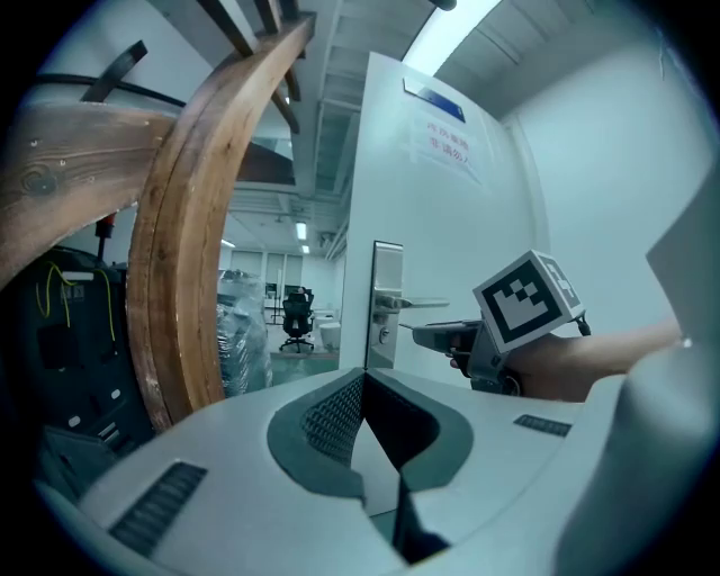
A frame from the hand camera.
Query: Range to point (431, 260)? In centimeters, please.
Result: 39.6 cm.
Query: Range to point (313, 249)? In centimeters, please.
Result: 360.8 cm.
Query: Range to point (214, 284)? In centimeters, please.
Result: 31.8 cm.
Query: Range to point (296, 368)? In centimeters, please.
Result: 213.7 cm.
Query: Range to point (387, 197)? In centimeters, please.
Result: 36.0 cm.
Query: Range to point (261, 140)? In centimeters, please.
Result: 190.9 cm.
